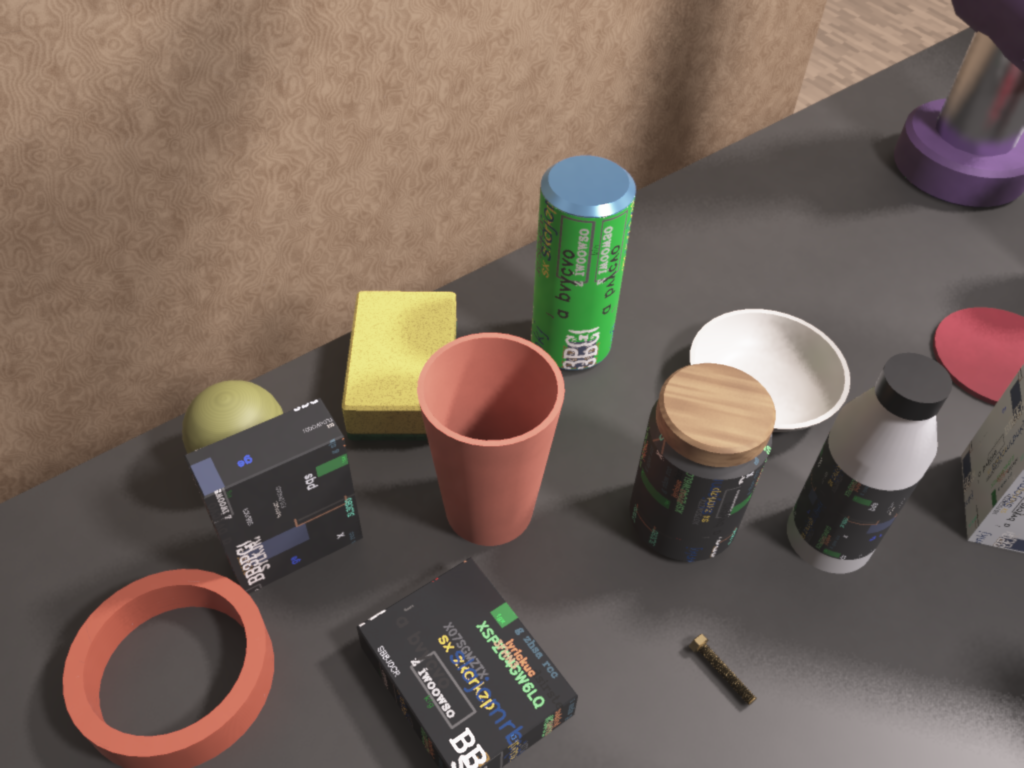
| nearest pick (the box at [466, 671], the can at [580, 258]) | the box |
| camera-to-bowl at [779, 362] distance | 60.2 centimeters |
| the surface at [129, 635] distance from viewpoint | 47.4 centimeters |
